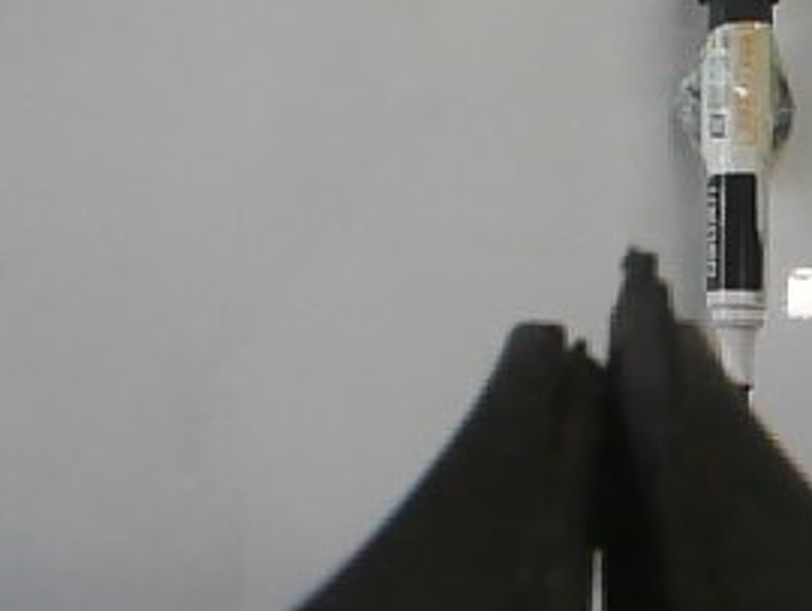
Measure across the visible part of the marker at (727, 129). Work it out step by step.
Physical span: about 2.3 cm
Edges: (696, 129), (786, 129)
Apparent span = 786 - 696 = 90 px
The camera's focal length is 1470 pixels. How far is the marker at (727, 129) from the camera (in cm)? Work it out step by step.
Distance from the camera = focal length * physical span / apparent span = 1470 * 2.3 / 90 = 37.6 cm
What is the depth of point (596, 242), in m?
0.38
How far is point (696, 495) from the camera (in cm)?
8.8
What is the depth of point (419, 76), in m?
0.39
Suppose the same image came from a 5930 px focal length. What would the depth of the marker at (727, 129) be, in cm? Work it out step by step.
Distance from the camera = focal length * physical span / apparent span = 5930 * 2.3 / 90 = 151.5 cm
